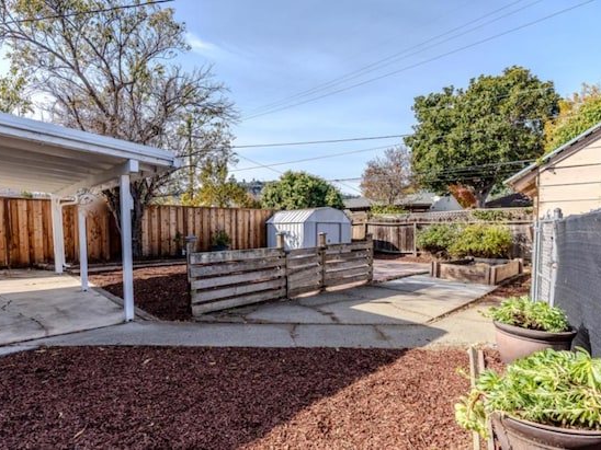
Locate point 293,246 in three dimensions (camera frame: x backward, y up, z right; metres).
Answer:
(-11.96, -0.76, -0.24)

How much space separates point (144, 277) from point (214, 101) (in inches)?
246

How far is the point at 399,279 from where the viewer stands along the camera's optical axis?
7.68 metres

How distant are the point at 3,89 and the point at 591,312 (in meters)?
13.7

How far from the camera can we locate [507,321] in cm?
282

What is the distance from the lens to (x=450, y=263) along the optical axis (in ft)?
27.8

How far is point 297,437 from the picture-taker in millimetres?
2005

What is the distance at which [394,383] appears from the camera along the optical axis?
2.70 metres

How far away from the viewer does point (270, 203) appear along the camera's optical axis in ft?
67.0

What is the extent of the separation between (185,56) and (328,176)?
14.6 meters

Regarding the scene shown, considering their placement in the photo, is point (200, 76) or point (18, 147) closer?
point (18, 147)

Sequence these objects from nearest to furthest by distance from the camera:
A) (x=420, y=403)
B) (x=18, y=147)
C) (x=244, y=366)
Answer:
(x=420, y=403) < (x=244, y=366) < (x=18, y=147)

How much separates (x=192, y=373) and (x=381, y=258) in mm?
10354

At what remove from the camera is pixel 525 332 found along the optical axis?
8.50ft

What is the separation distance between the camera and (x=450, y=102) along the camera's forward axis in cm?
2380

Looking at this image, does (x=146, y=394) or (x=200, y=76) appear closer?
(x=146, y=394)

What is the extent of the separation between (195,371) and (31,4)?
35.2 feet

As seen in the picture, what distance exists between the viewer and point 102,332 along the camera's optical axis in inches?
159

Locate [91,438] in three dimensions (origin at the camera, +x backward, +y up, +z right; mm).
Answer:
(-2013, -1235, -1204)

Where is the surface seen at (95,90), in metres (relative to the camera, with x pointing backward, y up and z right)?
(-10.04, 3.88, -5.88)

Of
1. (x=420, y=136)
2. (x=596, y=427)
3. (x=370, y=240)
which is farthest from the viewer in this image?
(x=420, y=136)

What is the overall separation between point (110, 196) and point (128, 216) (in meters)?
6.35

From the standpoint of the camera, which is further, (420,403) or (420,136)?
(420,136)
